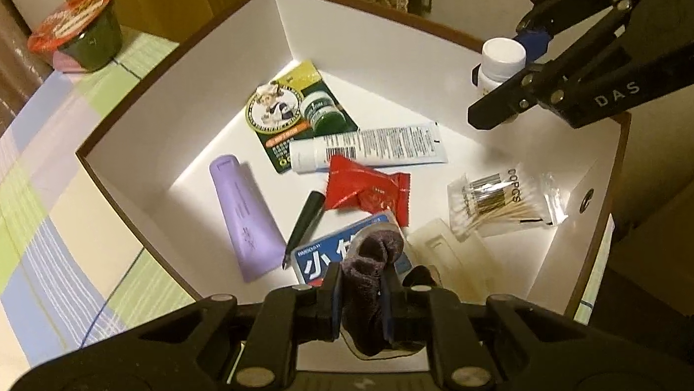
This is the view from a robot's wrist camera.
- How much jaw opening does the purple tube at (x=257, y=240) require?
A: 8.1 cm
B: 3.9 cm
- B
